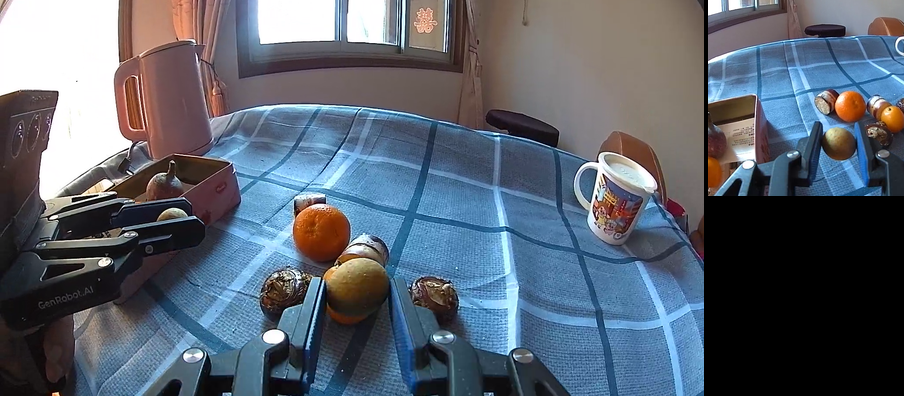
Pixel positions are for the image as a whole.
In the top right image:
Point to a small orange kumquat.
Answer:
[708,172]

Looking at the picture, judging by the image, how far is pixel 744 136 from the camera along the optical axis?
21.2 cm

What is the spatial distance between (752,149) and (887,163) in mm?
177

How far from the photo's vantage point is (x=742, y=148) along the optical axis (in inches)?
7.59

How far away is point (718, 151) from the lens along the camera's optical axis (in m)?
0.163

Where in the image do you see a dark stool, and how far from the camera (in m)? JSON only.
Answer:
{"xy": [825, 29], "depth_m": 1.874}

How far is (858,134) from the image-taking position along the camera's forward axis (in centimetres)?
9.9

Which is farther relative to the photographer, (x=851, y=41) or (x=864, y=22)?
(x=864, y=22)

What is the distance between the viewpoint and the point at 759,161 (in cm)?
13.2

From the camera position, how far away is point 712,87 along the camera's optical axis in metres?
0.332

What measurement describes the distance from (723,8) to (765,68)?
1268 millimetres

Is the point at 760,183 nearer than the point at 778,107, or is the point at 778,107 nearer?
the point at 760,183

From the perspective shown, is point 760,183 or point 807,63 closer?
point 760,183

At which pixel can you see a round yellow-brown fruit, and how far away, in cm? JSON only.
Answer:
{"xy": [838, 146], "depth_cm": 9.9}

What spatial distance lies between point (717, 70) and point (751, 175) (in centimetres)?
38.5

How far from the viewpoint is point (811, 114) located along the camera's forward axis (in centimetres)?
24.3

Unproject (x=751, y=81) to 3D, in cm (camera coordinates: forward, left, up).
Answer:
(34.5, 13.4, 3.8)

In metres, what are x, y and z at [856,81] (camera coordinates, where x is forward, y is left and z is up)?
(0.319, -0.113, 0.036)

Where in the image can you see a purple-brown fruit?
(709, 139)

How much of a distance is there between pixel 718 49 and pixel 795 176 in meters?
1.376

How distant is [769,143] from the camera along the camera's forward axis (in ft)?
0.667
